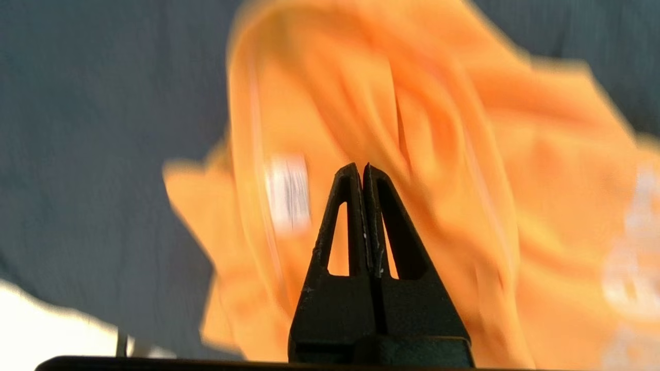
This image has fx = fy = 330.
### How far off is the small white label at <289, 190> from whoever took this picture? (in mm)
167 millimeters.

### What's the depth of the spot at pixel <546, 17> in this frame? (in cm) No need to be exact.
15 centimeters.

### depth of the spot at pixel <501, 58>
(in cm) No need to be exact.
15 centimeters.

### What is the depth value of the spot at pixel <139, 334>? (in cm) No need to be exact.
22 centimeters.

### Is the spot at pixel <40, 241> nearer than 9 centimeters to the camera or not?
No.

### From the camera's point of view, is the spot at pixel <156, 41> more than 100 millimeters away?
Yes.

